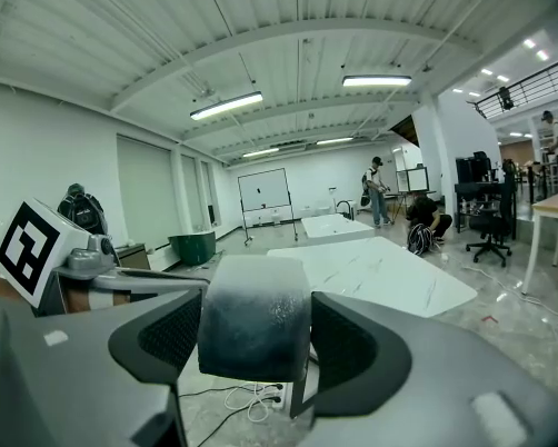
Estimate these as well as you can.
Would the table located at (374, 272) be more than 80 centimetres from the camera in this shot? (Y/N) N
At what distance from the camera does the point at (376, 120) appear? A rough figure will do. 415 centimetres
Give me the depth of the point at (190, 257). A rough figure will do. 299 centimetres
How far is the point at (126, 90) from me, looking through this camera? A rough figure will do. 128 centimetres
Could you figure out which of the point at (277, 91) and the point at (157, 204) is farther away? the point at (157, 204)
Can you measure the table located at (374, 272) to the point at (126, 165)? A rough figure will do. 347 centimetres
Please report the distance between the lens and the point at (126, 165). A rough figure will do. 206 centimetres
